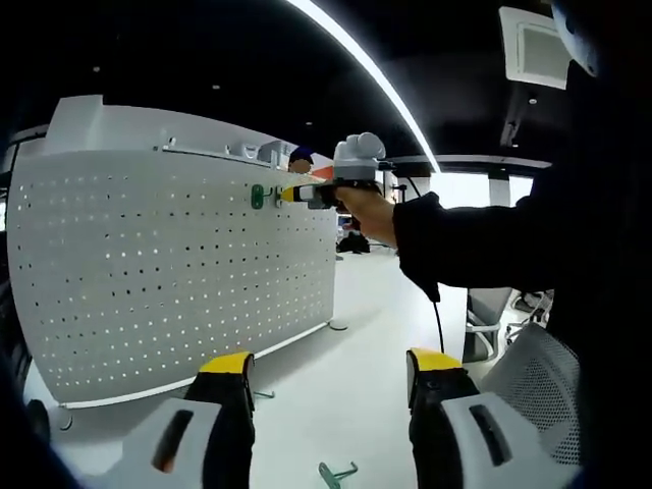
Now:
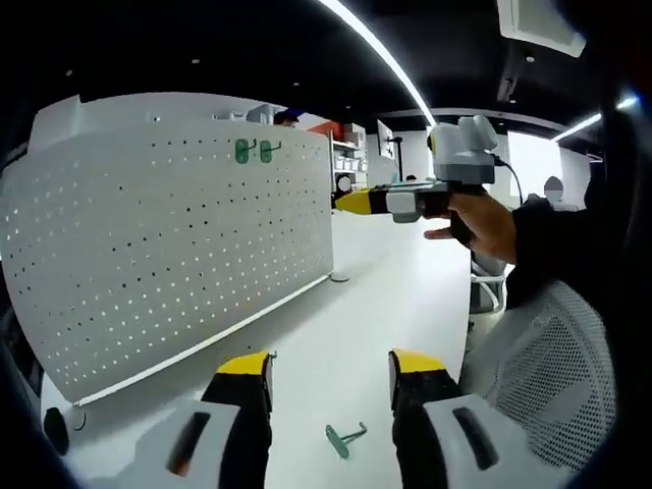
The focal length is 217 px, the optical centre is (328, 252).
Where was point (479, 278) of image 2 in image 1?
[475, 328]
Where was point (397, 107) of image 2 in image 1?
[403, 152]
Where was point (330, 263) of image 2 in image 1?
[330, 310]
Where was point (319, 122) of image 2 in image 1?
[326, 164]
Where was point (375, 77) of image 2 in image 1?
[384, 122]
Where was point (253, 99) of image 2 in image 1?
[265, 133]
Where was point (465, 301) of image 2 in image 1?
[460, 346]
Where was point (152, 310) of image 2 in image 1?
[156, 337]
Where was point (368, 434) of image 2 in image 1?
[359, 473]
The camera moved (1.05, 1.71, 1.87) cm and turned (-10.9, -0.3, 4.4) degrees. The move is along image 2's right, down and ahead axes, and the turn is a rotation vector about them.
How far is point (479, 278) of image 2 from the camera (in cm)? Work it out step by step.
In image 1: (475, 328)
Lens distortion: too large to triangulate
Estimated depth ≈ 82.3 cm
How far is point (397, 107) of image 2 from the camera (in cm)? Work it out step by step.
In image 1: (403, 152)
Lens distortion: too large to triangulate
Estimated depth ≈ 384.1 cm
